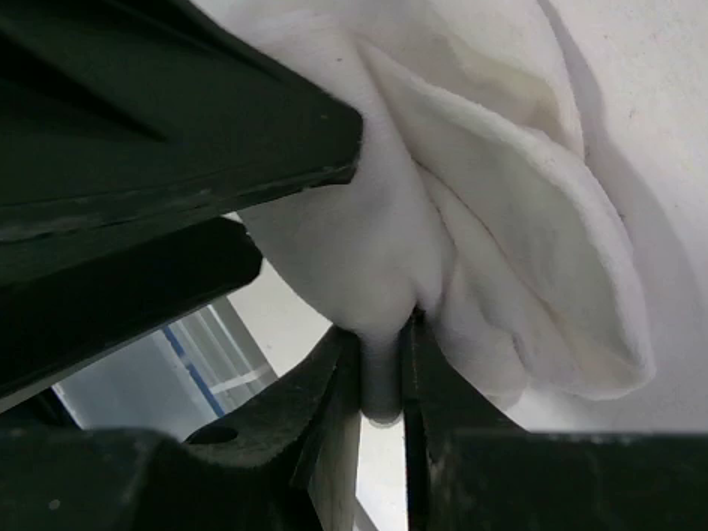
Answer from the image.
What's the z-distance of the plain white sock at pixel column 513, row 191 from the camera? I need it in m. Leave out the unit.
0.114
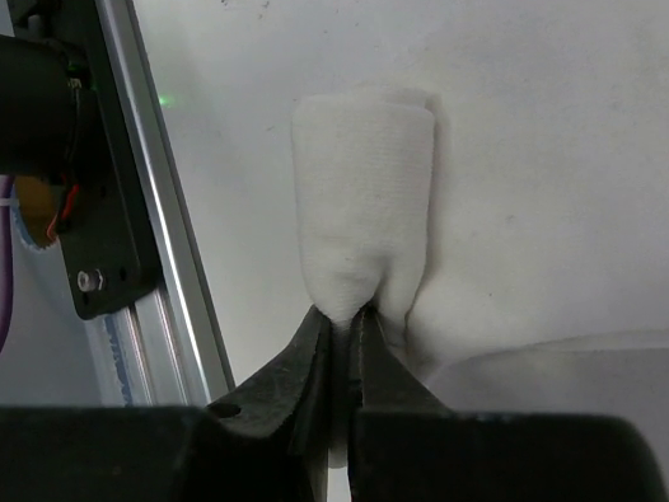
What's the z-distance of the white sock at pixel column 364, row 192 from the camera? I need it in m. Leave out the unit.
0.126
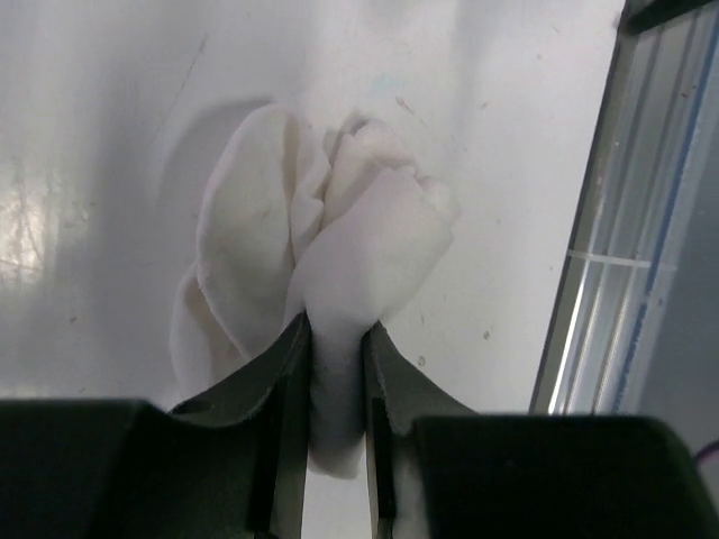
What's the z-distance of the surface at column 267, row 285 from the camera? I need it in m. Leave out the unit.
0.144
